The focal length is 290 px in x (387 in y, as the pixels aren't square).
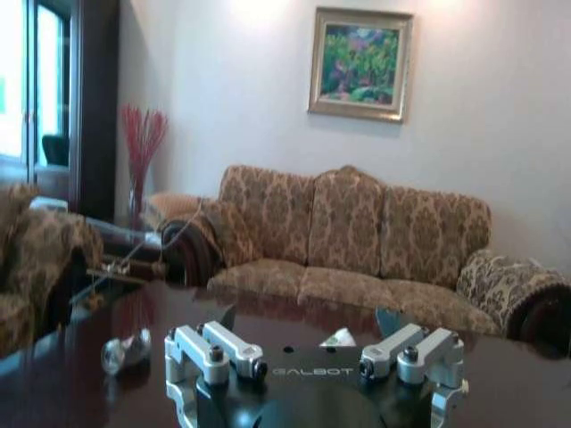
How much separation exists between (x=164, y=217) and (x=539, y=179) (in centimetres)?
284.9

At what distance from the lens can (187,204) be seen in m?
2.177

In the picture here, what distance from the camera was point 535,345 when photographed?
3.680ft

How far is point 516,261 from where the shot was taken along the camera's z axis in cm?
166.4

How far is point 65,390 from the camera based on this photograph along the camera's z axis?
1.909 ft

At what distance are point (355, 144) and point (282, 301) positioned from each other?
152.4cm

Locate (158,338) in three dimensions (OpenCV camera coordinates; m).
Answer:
(-0.374, 0.256, 0.828)

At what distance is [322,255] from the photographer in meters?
2.112

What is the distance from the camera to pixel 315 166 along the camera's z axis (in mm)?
2473

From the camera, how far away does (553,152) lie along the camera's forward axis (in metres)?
2.228

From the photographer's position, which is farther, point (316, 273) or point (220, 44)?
point (220, 44)

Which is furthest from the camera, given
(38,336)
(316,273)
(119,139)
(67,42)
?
(119,139)

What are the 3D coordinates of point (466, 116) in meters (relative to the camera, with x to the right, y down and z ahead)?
(1.424, -0.620, 2.300)

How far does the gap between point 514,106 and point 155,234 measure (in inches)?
108.82

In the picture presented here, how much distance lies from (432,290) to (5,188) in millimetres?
2260

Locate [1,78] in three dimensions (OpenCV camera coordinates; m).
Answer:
(-2.370, -0.872, 2.384)

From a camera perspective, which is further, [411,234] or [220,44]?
[220,44]

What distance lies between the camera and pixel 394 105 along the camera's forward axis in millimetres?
2365

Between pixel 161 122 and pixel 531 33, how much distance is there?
3053 mm

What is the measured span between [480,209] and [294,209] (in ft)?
4.319

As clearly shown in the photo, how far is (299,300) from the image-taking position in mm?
1548

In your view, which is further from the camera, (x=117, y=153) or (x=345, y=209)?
(x=117, y=153)

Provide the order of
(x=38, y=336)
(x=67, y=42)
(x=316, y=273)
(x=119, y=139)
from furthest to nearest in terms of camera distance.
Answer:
1. (x=119, y=139)
2. (x=67, y=42)
3. (x=316, y=273)
4. (x=38, y=336)
